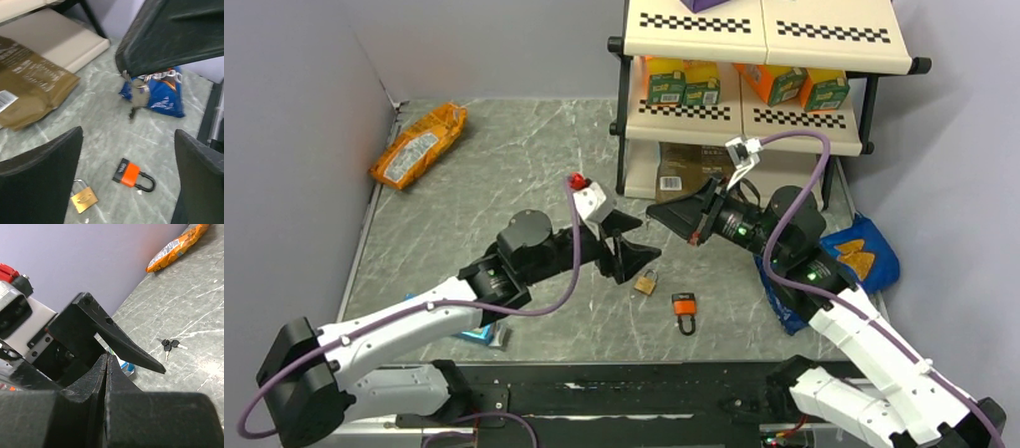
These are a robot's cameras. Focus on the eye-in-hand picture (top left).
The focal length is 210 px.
- How far must I push the gripper forward so the fingertips line up with the brown packet @ column 16, row 84? Answer in mm. A rough figure will do. Use a full sentence.
- Only counting the approach direction, the brown packet @ column 16, row 84 is forward of the fingertip plane by 223 mm.
- how much further forward from the gripper tips to the brass padlock @ column 84, row 198
Answer in mm. A rough figure will do. Use a full sentence.
- Depth-wise, along the approach, the brass padlock @ column 84, row 198 lies in front of the fingers by 23 mm.
- Is the gripper going to be short of the orange-red padlock @ column 133, row 174 even after moving 50 mm in the direction it points? True or false?
- True.
- For the brass padlock @ column 84, row 198, what's the left/right correction for the gripper? Answer in mm. A rough figure will do. Use a full sentence.
- The left-right offset of the brass padlock @ column 84, row 198 with respect to the end effector is 85 mm to the left.
- Which way must you shift to be aligned with the brown packet @ column 16, row 84: left or right? Use a full sentence.
- The lateral correction needed for the brown packet @ column 16, row 84 is to the left.
